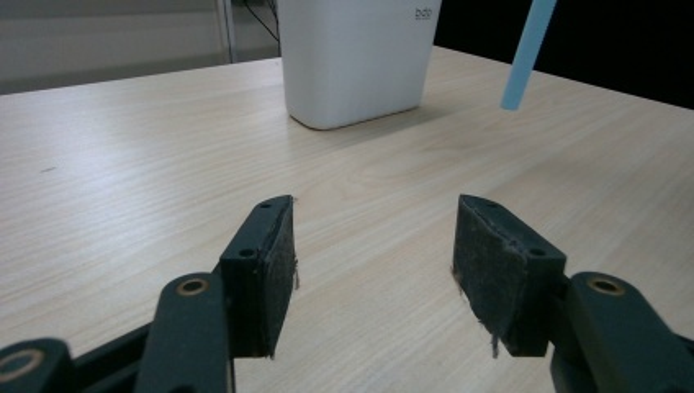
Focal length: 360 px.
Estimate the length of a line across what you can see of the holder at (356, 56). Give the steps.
True span ≈ 14.0 cm
Edges: (283, 65), (428, 65)
Span in pixels = 428 - 283 = 145 px
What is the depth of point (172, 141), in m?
0.29
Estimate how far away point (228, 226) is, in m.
0.20
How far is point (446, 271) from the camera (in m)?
0.18
